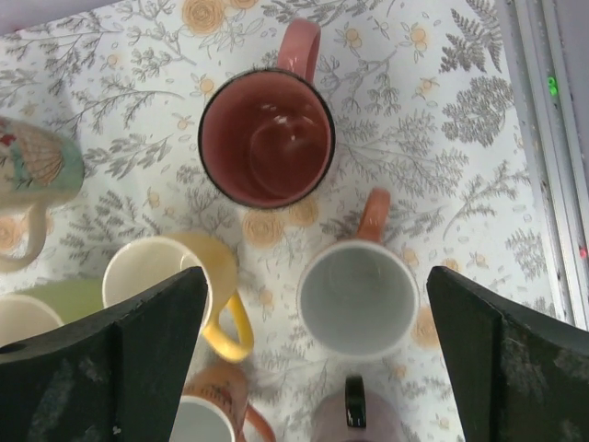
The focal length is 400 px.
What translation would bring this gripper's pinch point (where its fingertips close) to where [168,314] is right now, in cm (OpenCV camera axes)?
(-4.4, 0.7, -3.3)

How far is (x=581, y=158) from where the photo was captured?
0.375 metres

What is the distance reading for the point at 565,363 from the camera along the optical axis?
64 millimetres

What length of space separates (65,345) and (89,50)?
38.5cm

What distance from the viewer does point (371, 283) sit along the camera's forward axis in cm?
35.6

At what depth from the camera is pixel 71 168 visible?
37.2 centimetres

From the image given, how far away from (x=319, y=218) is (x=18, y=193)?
241 millimetres

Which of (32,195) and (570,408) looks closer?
(570,408)

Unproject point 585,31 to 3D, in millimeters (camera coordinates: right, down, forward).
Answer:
(256, -166, 333)

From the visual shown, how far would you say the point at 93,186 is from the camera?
1.285ft

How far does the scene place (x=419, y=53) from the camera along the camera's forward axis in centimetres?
34.4

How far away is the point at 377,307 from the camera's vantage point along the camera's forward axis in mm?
327

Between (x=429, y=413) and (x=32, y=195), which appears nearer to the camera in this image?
(x=32, y=195)

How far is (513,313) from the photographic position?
0.298 feet

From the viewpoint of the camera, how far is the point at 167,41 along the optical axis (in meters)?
0.372

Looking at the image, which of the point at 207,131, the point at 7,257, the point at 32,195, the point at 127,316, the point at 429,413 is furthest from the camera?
the point at 429,413

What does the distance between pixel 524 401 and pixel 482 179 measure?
30.2 cm

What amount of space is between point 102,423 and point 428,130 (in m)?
0.332

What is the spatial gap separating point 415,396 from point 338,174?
22.0 centimetres

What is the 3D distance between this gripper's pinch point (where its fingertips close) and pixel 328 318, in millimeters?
162

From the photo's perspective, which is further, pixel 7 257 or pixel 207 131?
pixel 7 257

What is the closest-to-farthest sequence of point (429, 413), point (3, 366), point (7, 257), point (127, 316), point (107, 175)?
point (3, 366) < point (127, 316) < point (7, 257) < point (429, 413) < point (107, 175)

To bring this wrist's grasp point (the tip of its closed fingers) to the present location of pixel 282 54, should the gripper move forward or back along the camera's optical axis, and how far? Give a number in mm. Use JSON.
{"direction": "forward", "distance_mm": 101}

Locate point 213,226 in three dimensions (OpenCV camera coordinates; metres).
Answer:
(-0.075, 0.005, 0.379)

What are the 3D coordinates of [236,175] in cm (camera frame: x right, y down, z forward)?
(-4.3, -3.4, 30.3)

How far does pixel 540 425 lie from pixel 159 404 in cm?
9.2

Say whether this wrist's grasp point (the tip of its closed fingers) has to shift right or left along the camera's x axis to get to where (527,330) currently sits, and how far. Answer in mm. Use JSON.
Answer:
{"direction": "right", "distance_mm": 41}
